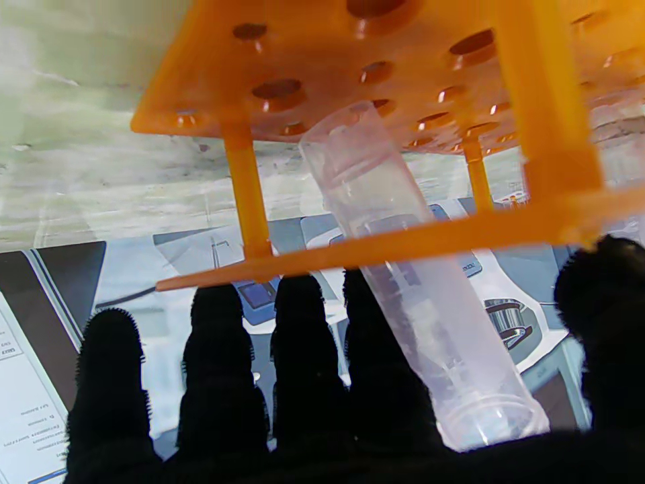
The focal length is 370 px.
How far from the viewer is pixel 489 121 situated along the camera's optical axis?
0.424 ft

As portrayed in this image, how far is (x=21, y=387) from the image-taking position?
397 millimetres

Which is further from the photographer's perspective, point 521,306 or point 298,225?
point 521,306

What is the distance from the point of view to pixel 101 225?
27.1 centimetres

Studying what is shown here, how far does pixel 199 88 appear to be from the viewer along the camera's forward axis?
0.09m

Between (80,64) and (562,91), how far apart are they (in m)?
0.09

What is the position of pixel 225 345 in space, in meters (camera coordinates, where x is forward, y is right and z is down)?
(0.104, -0.028, 0.030)

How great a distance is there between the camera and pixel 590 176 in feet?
0.14

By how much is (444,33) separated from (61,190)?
0.18 metres

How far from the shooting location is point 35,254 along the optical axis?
42.0 centimetres

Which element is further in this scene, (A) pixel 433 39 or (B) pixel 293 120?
(B) pixel 293 120

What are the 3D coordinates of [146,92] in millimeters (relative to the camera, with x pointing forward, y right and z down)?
(97, -48, -41)

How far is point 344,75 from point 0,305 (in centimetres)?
50.1

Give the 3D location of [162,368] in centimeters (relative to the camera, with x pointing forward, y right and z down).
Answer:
(47.2, -21.1, 16.6)

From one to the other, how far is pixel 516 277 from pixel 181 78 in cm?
96.0

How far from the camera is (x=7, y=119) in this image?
97 millimetres

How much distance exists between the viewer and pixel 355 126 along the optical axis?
0.312 ft

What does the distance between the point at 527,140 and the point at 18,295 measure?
0.53 m

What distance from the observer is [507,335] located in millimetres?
833

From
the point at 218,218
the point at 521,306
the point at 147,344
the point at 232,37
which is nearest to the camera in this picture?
the point at 232,37

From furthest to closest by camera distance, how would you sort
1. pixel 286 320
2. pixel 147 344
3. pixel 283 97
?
pixel 147 344 → pixel 286 320 → pixel 283 97

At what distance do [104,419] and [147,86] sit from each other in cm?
8.7
